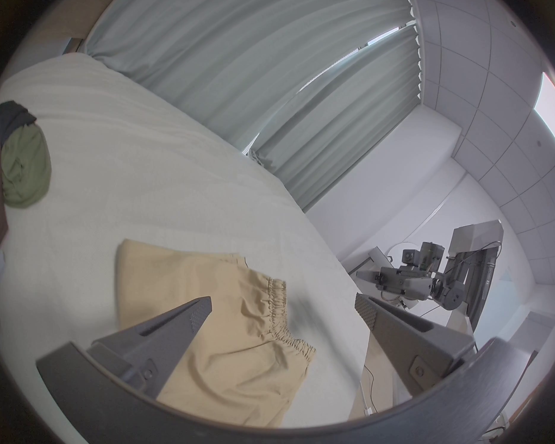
* **camera-to-spot at [315, 214] distance (meters):** 2.16
* **viewer distance to the spot at [396, 141] (meters):** 1.69
* **viewer distance to the spot at [359, 164] (meters):** 1.94
* **the spot at [315, 214] ↔ the spot at [266, 189] distance (meters):** 1.37
* **the spot at [305, 291] vs the spot at [266, 189] closest:** spot at [305, 291]
* **the spot at [346, 354] z-depth (meters):** 0.33
